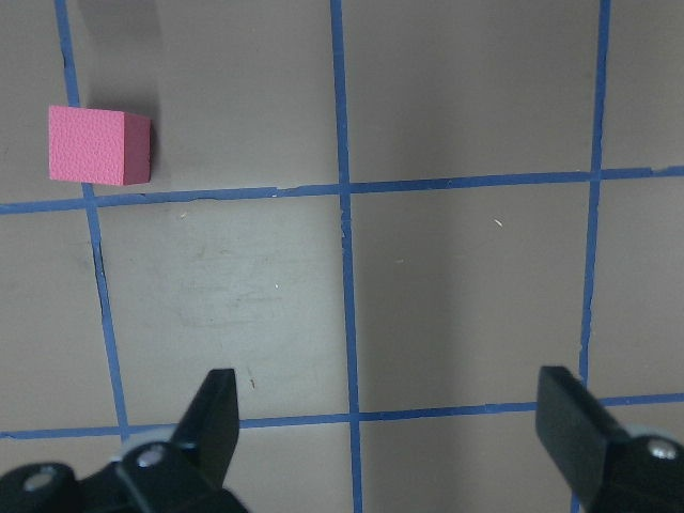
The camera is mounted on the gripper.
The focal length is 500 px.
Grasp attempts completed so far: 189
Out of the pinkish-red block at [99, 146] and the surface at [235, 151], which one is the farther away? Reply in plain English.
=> In terms of distance to the camera, between the pinkish-red block at [99, 146] and the surface at [235, 151] the larger belongs to the surface at [235, 151].
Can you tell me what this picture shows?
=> It shows a pink block on a greyish-brown surface marked with a grid of blue lines, with my dark gripper fingers at the bottom.
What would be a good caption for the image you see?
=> A lone pink block on a blue-lined grid.
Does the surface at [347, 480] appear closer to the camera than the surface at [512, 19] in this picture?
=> No.
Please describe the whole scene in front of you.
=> I'm looking at a flat, greyish-brown surface with blue lines crossing it to form a grid, and there are a few small marks and scuffs on it. A pink block sits near the upper left, over one of the lines. My two dark gripper fingers reach in from the bottom left and bottom right.
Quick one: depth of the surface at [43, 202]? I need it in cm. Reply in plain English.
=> The z-distance from the camera to the surface at [43, 202] is 46.8 cm.
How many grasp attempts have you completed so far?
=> I have completed 189 grasp attempts so far.
